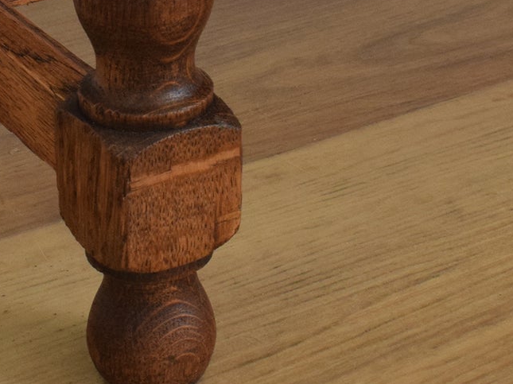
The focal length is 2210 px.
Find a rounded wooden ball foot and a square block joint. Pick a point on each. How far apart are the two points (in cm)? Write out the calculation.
Rounded wooden ball foot: pixel (151, 331), depth ≈ 87.0 cm
Square block joint: pixel (149, 188), depth ≈ 85.5 cm
Difference in the image plane ≈ 5.8 cm
Depth difference = 87.0 - 85.5 = 1.5 cm
Total distance = √(difference in the image plane² + depth difference²) = √(5.8² + 1.5²) = 6.0 cm
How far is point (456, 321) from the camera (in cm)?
92.0
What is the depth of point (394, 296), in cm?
94.0
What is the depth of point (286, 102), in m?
1.13
